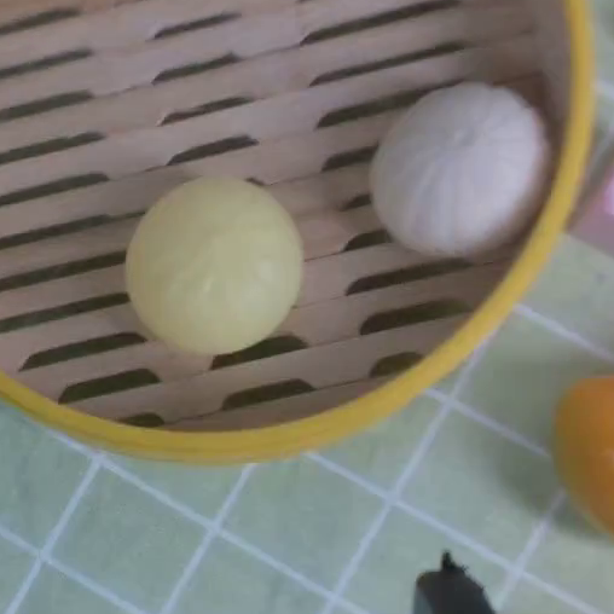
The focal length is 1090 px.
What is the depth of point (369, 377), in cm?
35.9
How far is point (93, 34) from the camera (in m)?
0.383
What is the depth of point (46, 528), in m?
0.401
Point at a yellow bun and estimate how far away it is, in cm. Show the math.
Location: (214, 258)
Opposite edges: (214, 178), (214, 354)
Size in pixels = 354 - 178 = 176 px
True size ≈ 5.6 cm
Depth = focal length × true size / size in pixels = 1090 × 5.6 / 176 = 34.7 cm
